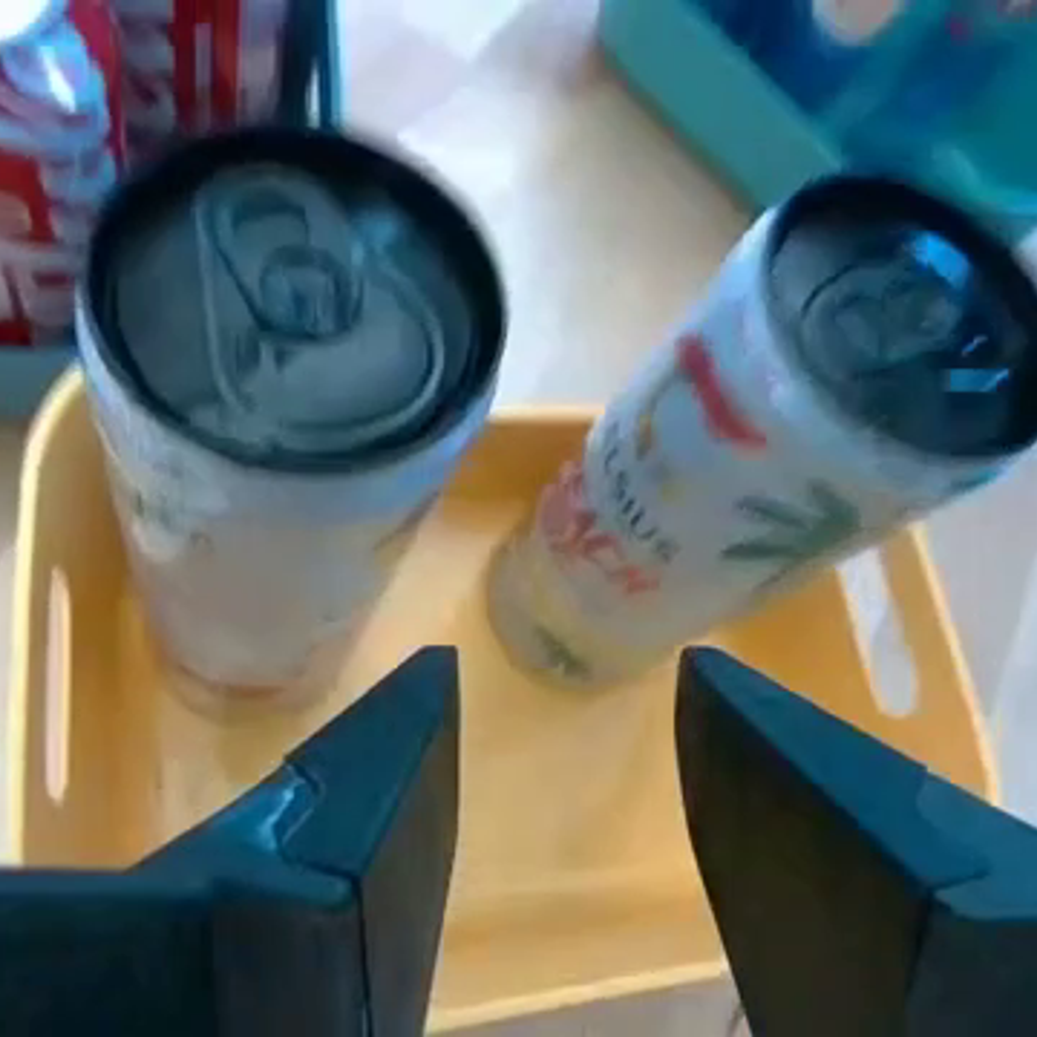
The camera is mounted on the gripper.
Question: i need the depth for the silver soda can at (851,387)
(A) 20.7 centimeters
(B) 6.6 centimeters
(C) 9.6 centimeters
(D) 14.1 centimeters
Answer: (D) 14.1 centimeters

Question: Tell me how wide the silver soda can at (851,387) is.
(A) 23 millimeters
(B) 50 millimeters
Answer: (B) 50 millimeters

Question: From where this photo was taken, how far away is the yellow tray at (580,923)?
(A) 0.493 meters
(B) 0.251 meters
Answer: (B) 0.251 meters

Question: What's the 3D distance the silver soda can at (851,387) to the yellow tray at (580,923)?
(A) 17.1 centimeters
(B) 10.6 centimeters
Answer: (A) 17.1 centimeters

